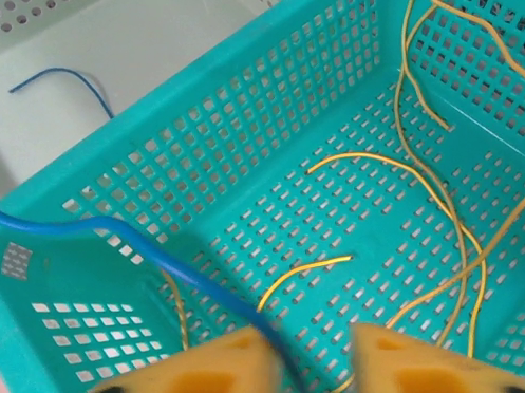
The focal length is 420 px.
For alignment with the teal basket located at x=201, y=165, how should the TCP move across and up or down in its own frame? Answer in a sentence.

To line the gripper up with the teal basket located at x=201, y=165 in its own frame, it should move 7.5 centimetres left and 3.4 centimetres down.

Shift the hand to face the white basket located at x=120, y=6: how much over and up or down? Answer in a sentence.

Aligning the claw with the white basket located at x=120, y=6 in the tool frame takes 19.6 centimetres left and 5.5 centimetres up.

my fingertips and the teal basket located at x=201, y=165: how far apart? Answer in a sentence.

The straight-line distance between the gripper tips and the teal basket located at x=201, y=165 is 20.2 centimetres.

